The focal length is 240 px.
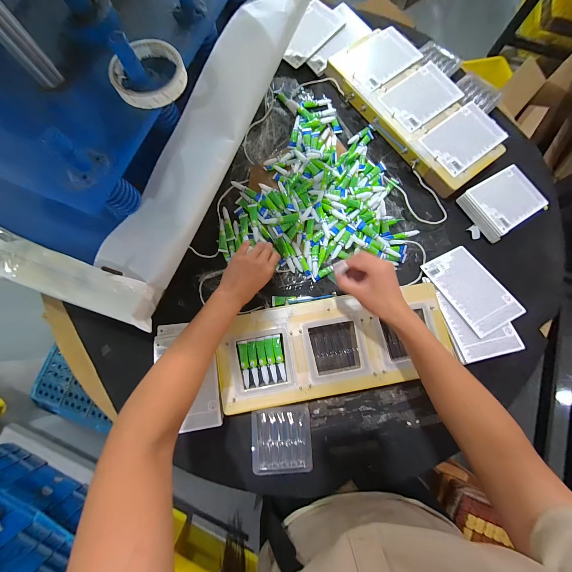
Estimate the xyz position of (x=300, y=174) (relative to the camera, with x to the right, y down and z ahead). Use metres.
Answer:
(0.032, -0.236, 0.511)

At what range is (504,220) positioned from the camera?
19.76 inches

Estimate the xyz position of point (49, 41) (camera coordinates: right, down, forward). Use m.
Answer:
(-0.314, -0.324, 0.320)

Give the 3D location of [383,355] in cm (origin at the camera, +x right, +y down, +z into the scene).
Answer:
(17.9, 12.8, 44.3)

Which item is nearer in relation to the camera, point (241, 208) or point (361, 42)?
point (241, 208)

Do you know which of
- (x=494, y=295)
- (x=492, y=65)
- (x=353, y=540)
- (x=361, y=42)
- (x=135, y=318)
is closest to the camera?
(x=353, y=540)

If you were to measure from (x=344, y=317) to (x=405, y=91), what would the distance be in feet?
1.77

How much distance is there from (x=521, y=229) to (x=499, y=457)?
1.571ft

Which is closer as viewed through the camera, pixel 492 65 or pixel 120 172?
pixel 120 172

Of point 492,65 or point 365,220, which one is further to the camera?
point 492,65

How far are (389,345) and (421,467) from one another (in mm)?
226

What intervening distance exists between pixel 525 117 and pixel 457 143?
1.04 metres

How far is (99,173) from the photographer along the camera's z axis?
28.8cm

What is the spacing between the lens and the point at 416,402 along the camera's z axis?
1.505 feet

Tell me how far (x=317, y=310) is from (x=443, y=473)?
0.56 m

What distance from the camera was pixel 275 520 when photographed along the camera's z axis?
0.43 m

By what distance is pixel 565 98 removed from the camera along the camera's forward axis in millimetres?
1026

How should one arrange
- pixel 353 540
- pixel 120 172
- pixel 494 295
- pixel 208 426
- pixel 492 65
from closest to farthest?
pixel 353 540 < pixel 120 172 < pixel 208 426 < pixel 494 295 < pixel 492 65

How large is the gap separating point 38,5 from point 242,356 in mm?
584

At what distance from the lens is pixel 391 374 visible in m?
0.44

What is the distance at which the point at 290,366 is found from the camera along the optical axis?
1.428ft

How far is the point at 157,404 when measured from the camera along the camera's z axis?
0.27m

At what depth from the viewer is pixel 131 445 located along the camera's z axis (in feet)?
0.78
